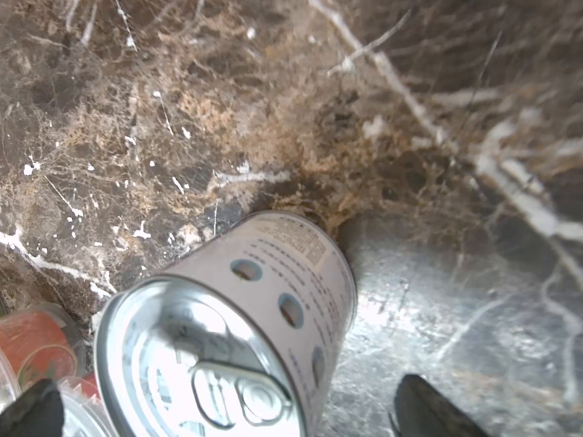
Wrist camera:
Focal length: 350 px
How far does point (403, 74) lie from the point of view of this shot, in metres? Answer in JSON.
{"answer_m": 0.14}
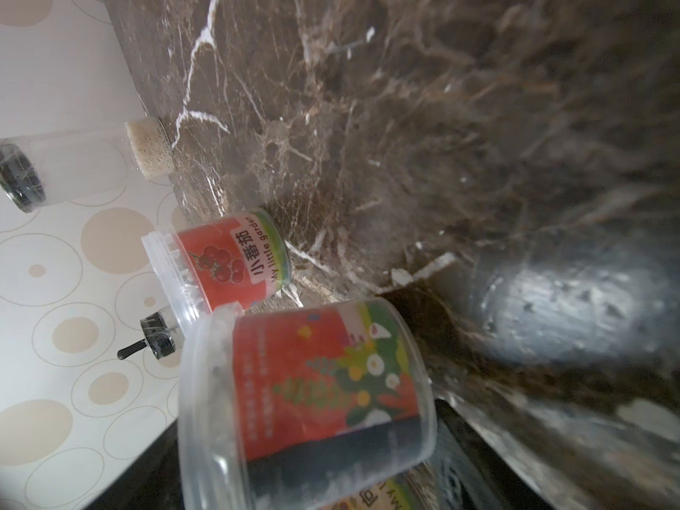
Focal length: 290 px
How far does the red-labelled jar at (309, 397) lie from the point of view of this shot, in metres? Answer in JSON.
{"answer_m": 0.07}
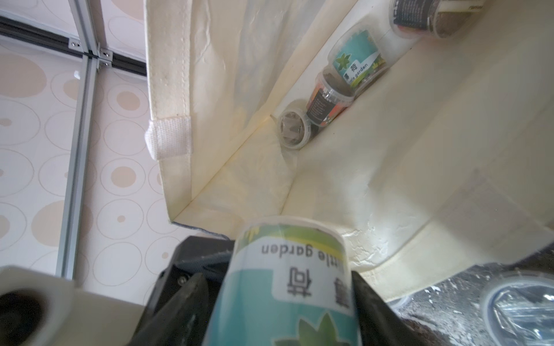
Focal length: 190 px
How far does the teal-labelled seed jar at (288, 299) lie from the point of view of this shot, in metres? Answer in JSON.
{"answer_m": 0.06}
